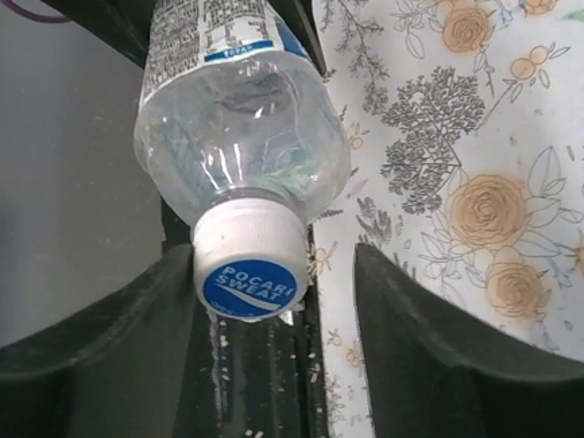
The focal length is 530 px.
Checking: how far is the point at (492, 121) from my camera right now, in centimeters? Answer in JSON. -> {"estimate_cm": 28.1}
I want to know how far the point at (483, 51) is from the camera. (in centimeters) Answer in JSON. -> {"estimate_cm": 29.0}
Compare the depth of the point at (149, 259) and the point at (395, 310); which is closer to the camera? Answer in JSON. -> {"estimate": "point at (395, 310)"}
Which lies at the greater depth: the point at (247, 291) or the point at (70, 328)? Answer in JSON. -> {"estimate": "point at (247, 291)"}
